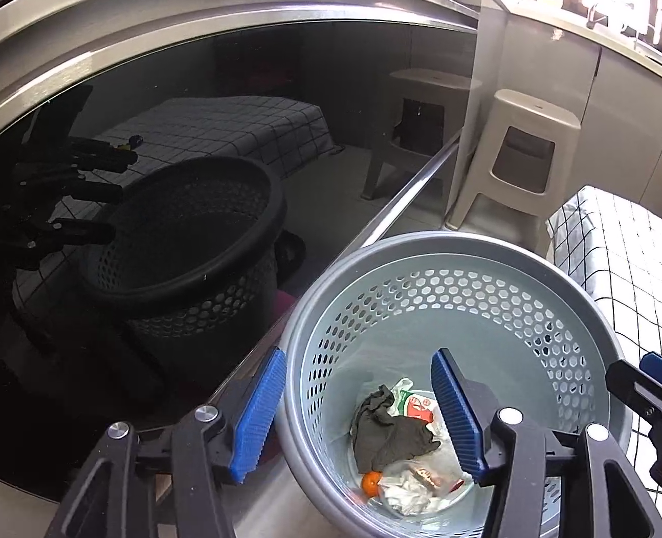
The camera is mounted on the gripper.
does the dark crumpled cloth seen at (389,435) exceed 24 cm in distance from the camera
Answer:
yes
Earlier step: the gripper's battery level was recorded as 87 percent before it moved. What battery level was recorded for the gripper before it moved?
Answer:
The recorded battery level was 87 percent.
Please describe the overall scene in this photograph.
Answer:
A robotic gripper with blue pads is positioned over a grey perforated basket holding a dark crumpled item, crumpled plastic and a small orange object. A glossy dark panel to the left reflects the basket and the gripper. A pale stool and a white surface with a dark grid pattern are visible on the right.
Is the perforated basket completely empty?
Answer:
No, it contains items.
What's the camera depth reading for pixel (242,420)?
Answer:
7.9 cm
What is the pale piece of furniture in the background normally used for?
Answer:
Sitting on.
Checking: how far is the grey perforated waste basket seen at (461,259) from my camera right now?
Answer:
27.4 cm
